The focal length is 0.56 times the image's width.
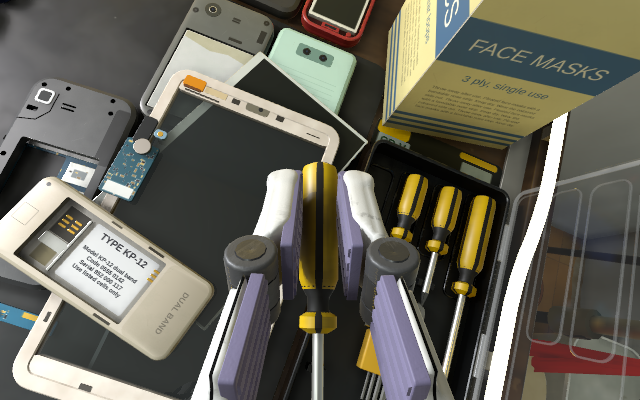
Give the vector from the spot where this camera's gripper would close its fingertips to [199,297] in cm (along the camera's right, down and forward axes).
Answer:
(-6.1, 4.3, 5.1)

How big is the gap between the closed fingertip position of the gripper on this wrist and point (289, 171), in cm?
2.1

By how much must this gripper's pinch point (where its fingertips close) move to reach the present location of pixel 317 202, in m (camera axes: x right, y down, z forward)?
(-0.001, -0.006, 0.011)

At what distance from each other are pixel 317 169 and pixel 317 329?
0.204ft

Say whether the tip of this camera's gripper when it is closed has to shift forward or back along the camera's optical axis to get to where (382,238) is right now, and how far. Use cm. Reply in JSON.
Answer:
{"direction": "back", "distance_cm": 2.9}

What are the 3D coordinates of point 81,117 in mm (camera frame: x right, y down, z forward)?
(-140, -48, 215)

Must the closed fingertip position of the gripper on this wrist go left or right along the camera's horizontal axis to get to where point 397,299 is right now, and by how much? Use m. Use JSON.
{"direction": "right", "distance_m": 0.019}

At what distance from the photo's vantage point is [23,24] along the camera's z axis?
0.763ft

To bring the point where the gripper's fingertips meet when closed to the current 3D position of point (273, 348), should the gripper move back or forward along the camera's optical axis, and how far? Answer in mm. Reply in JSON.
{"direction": "forward", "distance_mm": 74}

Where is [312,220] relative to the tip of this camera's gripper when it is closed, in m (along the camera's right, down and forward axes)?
(-0.003, 0.001, 0.008)

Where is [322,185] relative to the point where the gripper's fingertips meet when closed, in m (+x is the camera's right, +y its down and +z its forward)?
(0.001, -0.013, 0.013)

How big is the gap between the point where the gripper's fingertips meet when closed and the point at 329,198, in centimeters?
1.4

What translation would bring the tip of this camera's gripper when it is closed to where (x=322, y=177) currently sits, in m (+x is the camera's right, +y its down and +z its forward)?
(0.001, -0.016, 0.014)

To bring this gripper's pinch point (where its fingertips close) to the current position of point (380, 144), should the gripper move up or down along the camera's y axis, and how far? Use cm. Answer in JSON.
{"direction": "up", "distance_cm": 4.3}

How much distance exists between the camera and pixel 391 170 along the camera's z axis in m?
0.249

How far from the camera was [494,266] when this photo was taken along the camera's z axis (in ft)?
0.750

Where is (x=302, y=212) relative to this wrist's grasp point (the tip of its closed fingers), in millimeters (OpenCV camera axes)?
(-7, -2, 12)

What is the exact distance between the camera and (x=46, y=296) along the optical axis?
0.197 metres
